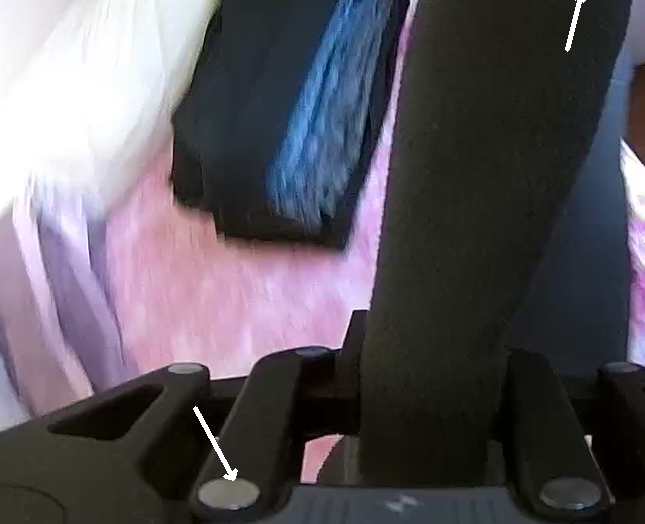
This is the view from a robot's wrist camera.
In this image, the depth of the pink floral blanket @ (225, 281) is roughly 76.8 cm.
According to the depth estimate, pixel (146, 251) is 92.4 cm from the camera.
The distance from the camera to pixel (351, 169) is 65.5 cm.
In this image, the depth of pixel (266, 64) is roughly 60.3 cm.
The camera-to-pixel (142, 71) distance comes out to 85.4 cm.
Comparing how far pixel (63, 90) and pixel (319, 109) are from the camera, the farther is pixel (63, 90).
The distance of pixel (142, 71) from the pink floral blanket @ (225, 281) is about 36.3 cm.
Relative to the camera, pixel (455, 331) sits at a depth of 8.2 cm.
